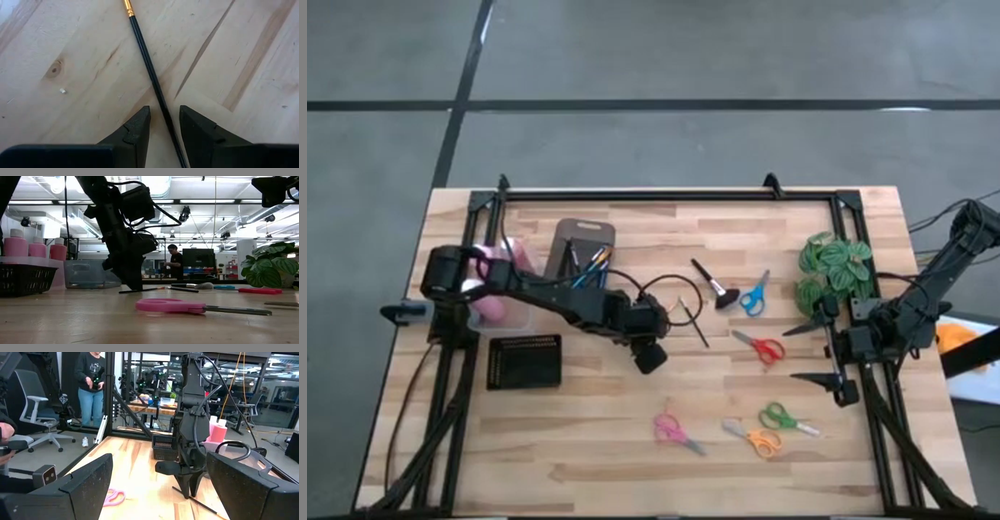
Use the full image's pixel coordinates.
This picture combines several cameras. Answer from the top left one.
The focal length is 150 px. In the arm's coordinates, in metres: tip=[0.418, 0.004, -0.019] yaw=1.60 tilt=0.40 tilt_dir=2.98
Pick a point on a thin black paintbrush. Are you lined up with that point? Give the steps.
Thin black paintbrush: pixel (148, 65)
Spot straight below the gripper: (164, 111)
Error right in the image ≈ -0.012 m
Error up in the image ≈ 0.032 m
Image right, in the arm's axes = (cos(yaw), sin(yaw)) = (cos(1.60), sin(1.60)) = (-0.029, 1.000)
Image up, in the arm's axes = (-sin(yaw), cos(yaw)) = (-1.000, -0.029)
Move = error right × image right + error up × image up = -0.012 × (-0.029, 1.000) + 0.032 × (-1.000, -0.029) = (-0.032, -0.013) m
New position = tip + move = (0.418, 0.004) + (-0.032, -0.013) = (0.386, -0.009) m
Distance to move = √((-0.032)² + (-0.013)²) = 0.035 m
Lined up (within 0.02 m)? 0.035 ≥ 0.02, so no
